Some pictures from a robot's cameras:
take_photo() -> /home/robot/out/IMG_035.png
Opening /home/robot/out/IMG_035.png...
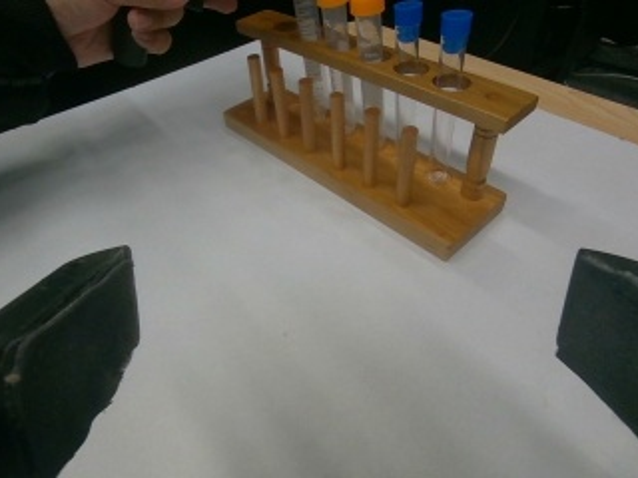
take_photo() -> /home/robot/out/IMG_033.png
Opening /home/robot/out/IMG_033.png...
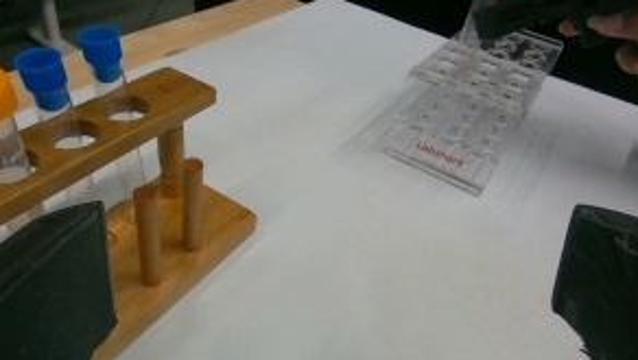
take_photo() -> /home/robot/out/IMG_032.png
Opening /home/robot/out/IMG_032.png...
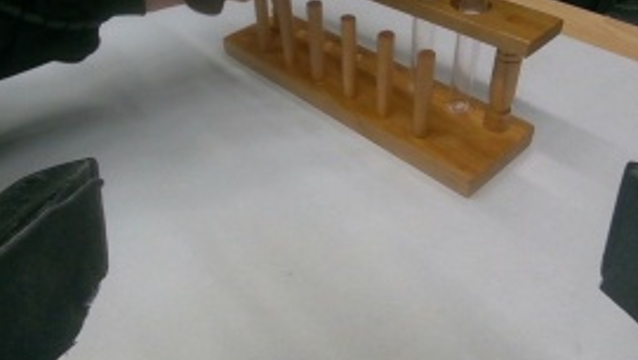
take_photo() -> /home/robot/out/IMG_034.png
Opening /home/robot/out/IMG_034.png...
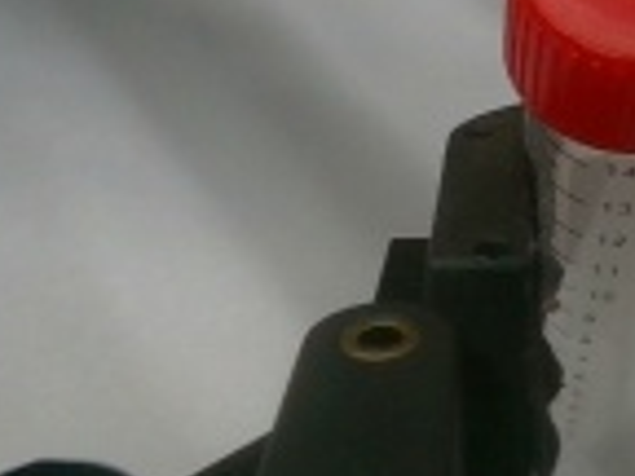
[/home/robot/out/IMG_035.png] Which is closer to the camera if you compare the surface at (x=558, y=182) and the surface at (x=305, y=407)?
the surface at (x=305, y=407)
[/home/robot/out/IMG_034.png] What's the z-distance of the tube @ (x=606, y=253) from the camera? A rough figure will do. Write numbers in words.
three inches
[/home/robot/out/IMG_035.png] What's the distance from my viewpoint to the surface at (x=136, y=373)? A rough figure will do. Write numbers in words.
nine inches
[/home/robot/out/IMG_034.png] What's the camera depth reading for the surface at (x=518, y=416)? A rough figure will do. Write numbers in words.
three inches
